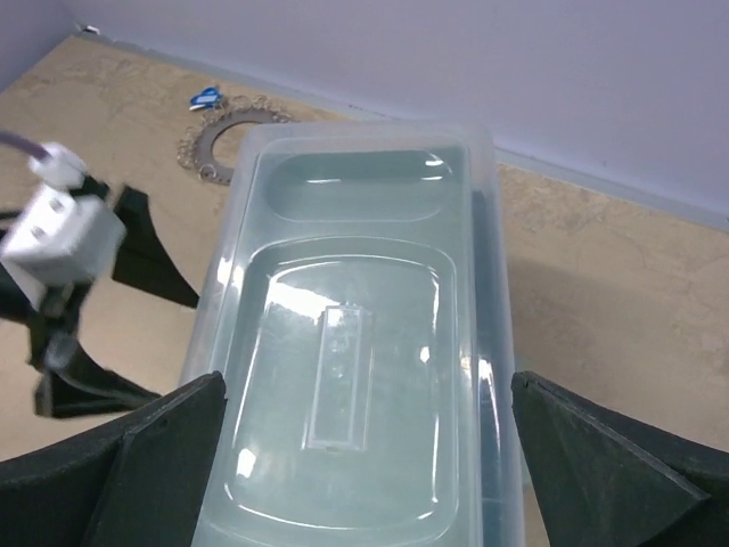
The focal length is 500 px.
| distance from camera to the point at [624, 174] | 22.5 in. |
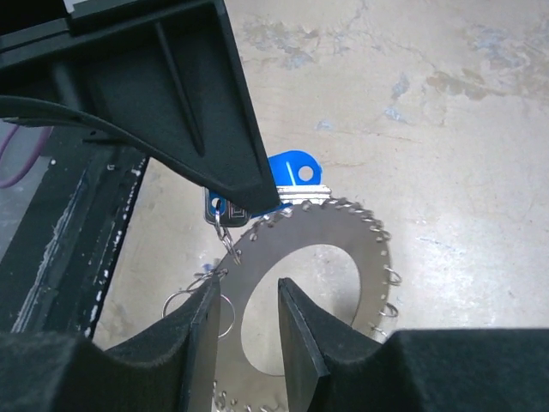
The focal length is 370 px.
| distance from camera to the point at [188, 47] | 5.4 in. |
